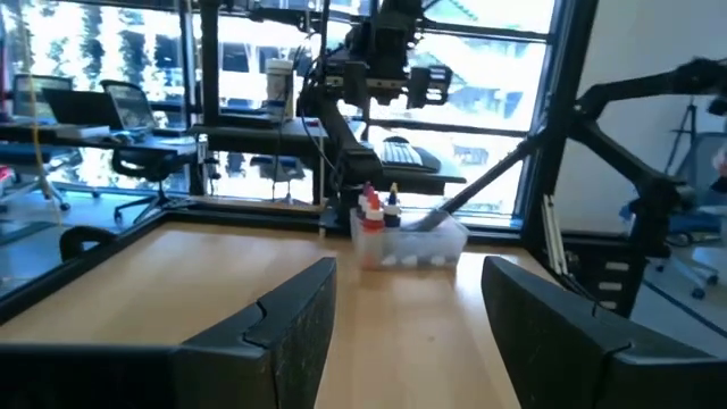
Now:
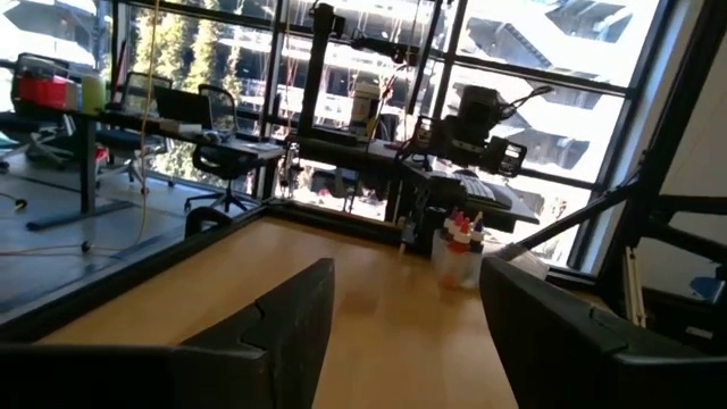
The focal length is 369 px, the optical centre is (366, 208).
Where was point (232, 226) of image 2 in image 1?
[120, 242]
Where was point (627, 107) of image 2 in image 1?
[549, 53]
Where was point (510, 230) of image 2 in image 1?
[441, 193]
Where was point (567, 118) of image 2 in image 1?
[500, 69]
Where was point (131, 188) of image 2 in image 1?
[48, 206]
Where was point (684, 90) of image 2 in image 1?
[576, 29]
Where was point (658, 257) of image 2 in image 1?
[591, 193]
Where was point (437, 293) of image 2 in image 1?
[357, 277]
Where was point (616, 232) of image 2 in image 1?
[534, 181]
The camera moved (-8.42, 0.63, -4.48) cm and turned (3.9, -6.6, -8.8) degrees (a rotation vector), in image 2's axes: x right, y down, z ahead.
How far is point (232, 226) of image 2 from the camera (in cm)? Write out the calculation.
Same point in image 1: (120, 242)
Lens distortion: small
Without the rotation = (120, 242) rotated by (-3.9, 6.6, 8.8) degrees = (172, 232)
Disparity in x = 172 − 232 = -60 px
Pixels from centre = 172 − 366 = -194 px
Depth = (focal length × move right − pixels from centre × move ahead) / disparity = (369 × (-8.42) − (-194) × (-4.48)) / (-60) = (-3106.98 − 869.12) / (-60) = -3976.1 / (-60) = 66.3 cm
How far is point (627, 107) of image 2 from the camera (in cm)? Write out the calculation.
Same point in image 1: (549, 53)
Lens distortion: small
Without the rotation = (549, 53) rotated by (-3.9, 6.6, 8.8) degrees = (621, 106)
Disparity in x = 621 − 627 = -6 px, too small to triangulate
Estimated depth ≈ 284.5 cm
